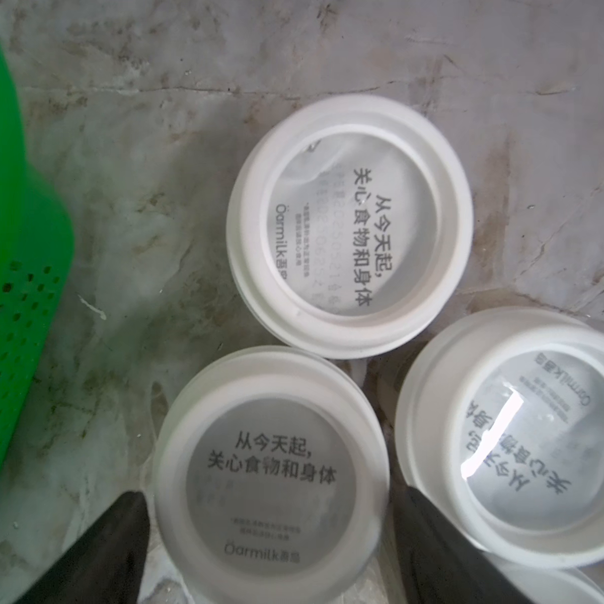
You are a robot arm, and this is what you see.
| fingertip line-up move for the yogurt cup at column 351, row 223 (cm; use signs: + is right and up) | [+2.4, +6.5] |
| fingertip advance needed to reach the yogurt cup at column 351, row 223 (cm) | 4.0 |
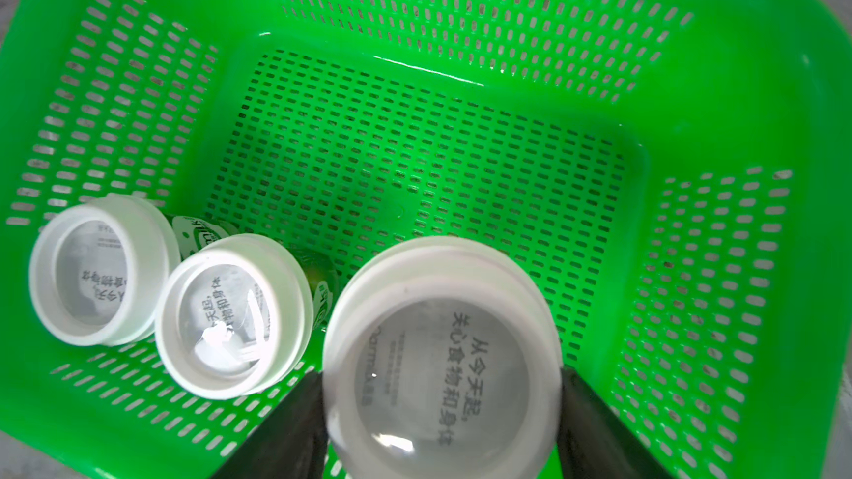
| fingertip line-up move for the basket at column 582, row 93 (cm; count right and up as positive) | [+8.7, +5.0] |
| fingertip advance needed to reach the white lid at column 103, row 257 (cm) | 7.5 |
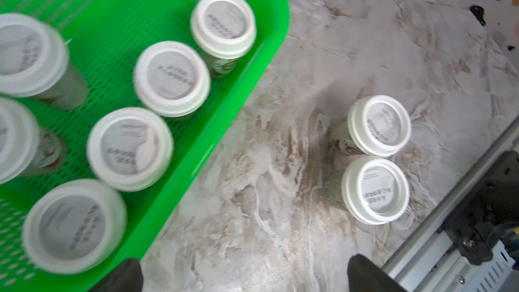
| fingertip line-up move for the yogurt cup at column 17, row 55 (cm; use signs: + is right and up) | [-20.8, +6.7] |
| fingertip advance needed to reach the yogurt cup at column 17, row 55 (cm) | 14.9 |
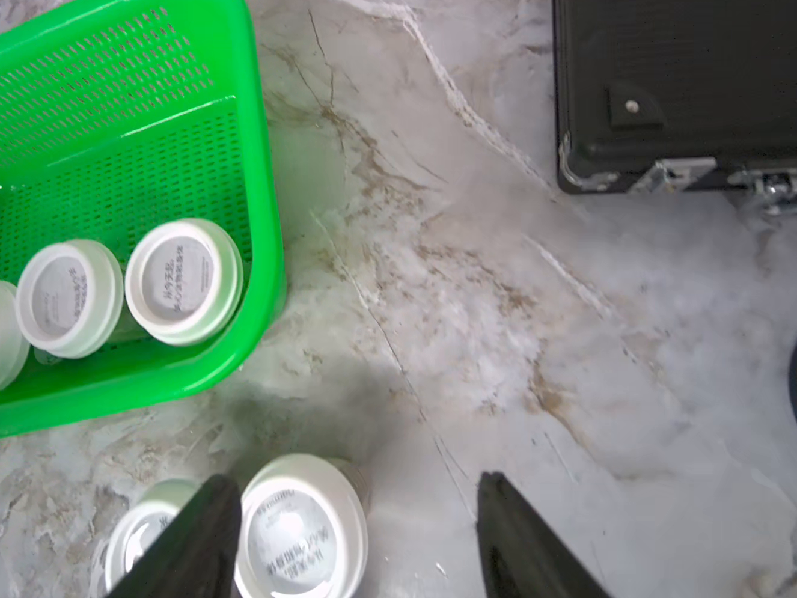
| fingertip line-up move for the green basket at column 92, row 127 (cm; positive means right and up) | [-24.4, +2.8] |
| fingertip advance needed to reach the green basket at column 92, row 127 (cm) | 31.4 |
